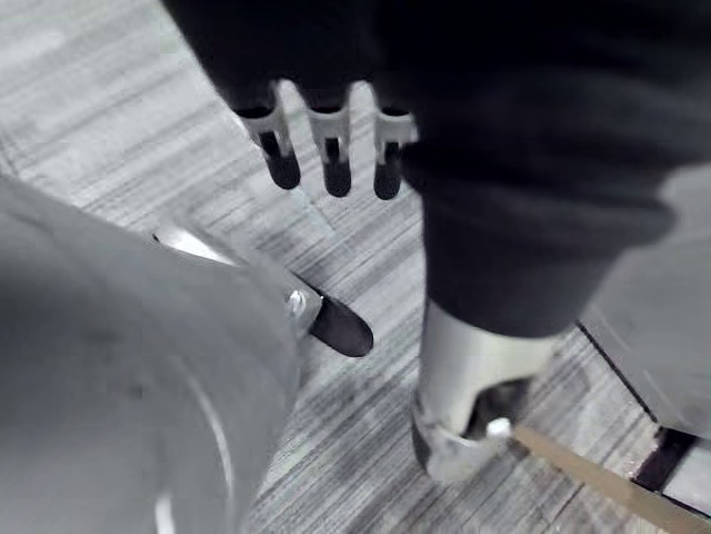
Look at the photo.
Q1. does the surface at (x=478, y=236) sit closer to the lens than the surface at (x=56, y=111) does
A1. yes

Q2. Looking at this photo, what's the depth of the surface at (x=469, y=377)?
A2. 13 cm

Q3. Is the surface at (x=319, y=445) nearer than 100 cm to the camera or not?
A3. yes

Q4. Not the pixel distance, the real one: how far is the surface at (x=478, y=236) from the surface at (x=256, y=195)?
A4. 52 cm

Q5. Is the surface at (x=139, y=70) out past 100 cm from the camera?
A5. no

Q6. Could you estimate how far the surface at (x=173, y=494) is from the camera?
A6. 10 cm

